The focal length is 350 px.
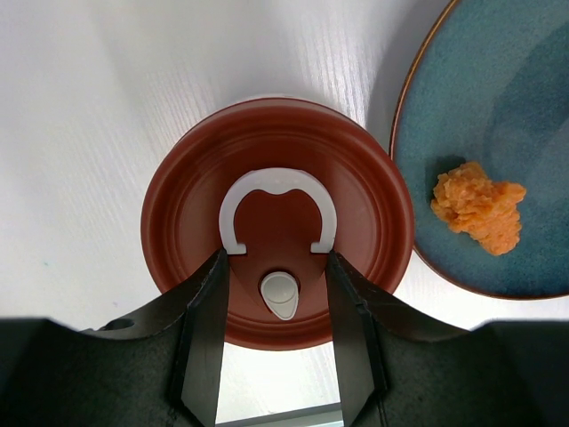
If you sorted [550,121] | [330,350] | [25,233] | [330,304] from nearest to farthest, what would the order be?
1. [330,304]
2. [550,121]
3. [25,233]
4. [330,350]

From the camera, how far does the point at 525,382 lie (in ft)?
0.109

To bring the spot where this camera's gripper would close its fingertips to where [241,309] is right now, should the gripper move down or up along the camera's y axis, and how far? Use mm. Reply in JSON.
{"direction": "down", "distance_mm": 24}

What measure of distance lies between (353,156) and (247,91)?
0.288 ft

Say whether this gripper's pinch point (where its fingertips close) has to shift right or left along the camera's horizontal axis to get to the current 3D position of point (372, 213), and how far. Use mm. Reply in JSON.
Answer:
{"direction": "right", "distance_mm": 38}

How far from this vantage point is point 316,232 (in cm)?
14.1

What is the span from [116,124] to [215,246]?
0.106m

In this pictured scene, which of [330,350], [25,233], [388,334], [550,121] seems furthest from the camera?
[330,350]

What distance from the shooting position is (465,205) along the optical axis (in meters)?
0.180

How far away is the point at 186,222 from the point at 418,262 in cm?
17.0

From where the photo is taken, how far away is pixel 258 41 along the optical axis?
182 millimetres

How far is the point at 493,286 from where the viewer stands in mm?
224

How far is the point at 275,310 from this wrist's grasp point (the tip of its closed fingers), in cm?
2.2

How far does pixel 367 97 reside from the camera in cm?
19.6

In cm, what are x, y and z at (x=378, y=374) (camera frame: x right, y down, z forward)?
(1.9, 3.2, 7.0)

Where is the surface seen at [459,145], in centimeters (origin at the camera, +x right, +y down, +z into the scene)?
(10.0, -4.1, 20.0)

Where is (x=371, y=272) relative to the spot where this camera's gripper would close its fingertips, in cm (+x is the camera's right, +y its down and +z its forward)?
(4.0, 0.6, 0.7)

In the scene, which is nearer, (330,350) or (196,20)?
(196,20)

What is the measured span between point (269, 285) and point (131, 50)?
0.143 metres

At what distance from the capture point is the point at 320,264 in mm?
148

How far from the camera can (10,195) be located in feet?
0.703

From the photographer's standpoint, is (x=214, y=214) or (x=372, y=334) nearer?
(x=372, y=334)

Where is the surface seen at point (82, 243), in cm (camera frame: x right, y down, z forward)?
(-13.7, 1.8, 23.1)

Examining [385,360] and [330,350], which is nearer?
[385,360]

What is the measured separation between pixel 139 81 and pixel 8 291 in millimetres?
184

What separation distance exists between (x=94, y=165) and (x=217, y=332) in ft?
0.497

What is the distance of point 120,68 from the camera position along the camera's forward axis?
0.607 ft
